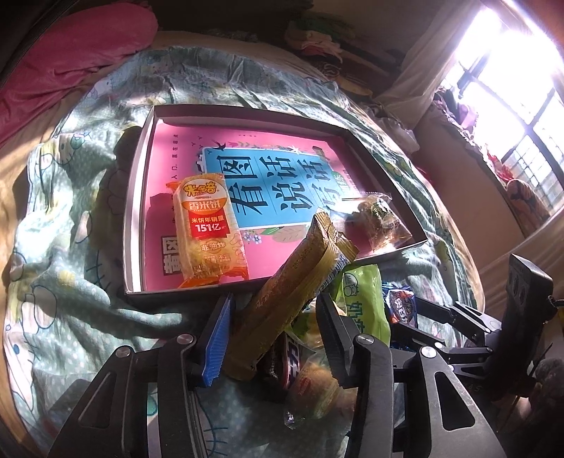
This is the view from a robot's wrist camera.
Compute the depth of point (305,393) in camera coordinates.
The depth is 10.7cm.
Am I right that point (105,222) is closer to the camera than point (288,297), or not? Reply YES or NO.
NO
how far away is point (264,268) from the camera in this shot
Depth: 16.6cm.
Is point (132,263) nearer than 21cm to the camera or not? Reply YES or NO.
YES
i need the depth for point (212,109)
It's 22.8cm away.
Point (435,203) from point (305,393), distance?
That's roughly 43.0cm.
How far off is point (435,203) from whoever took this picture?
I'd say 35.8cm.
